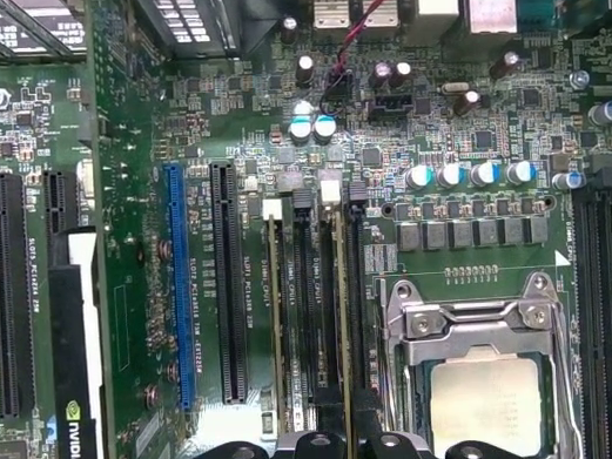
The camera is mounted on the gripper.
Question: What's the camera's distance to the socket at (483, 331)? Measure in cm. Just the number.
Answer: 17.9

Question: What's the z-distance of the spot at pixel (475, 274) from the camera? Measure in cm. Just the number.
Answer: 18.4

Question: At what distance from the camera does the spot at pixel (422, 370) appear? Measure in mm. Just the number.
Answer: 179

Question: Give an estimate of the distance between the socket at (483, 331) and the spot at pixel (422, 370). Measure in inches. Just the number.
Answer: 1.1

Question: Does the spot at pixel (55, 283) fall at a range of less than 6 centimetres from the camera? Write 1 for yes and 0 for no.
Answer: 0

